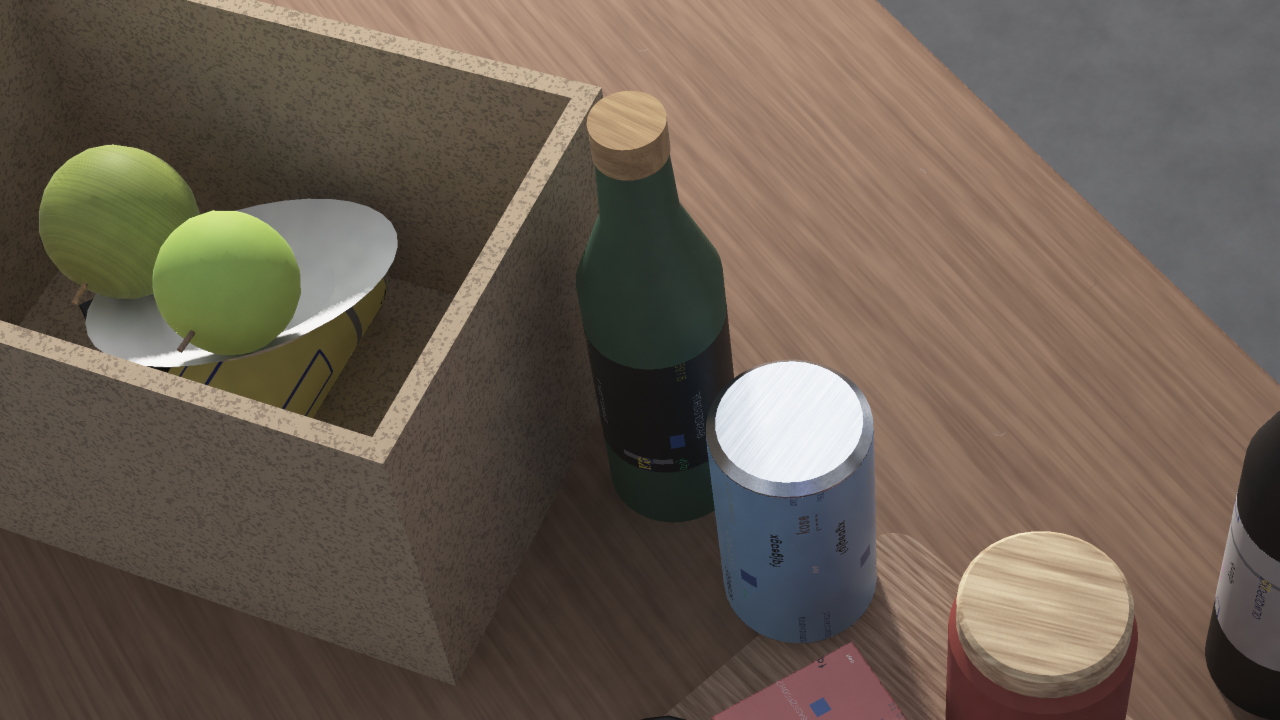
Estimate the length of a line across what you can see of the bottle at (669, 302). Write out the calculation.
Physical size ~ 5.8 cm
Edges: (582, 319), (724, 293)
Size in pixels = sqrt((724 - 582)**2 + (319 - 293)**2) = 144 px
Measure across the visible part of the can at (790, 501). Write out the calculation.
Physical size ~ 6.4 cm
Edges: (714, 503), (874, 499)
Size in pixels = sqrt((874 - 714)**2 + (503 - 499)**2) = 160 px
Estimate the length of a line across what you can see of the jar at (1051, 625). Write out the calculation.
Physical size ~ 6.7 cm
Edges: (948, 625), (1136, 625)
Size in pixels = 1136 - 948 = 188 px
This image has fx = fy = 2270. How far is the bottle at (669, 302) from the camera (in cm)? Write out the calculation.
Depth = focal length * physical size / size in pixels = 2270 * 5.8 / 144 = 91.4 cm
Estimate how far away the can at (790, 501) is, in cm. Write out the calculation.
Depth = focal length * physical size / size in pixels = 2270 * 6.4 / 160 = 90.8 cm
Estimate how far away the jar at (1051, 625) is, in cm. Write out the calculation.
Depth = focal length * physical size / size in pixels = 2270 * 6.7 / 188 = 80.9 cm
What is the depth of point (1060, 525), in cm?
99.3
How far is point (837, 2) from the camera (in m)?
1.20
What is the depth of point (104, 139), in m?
1.12
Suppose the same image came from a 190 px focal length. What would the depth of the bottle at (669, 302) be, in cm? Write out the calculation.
Depth = focal length * physical size / size in pixels = 190 * 5.8 / 144 = 7.7 cm
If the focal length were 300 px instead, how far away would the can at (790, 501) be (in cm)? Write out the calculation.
Depth = focal length * physical size / size in pixels = 300 * 6.4 / 160 = 12.0 cm
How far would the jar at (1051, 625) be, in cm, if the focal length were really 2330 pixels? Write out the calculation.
Depth = focal length * physical size / size in pixels = 2330 * 6.7 / 188 = 83.0 cm
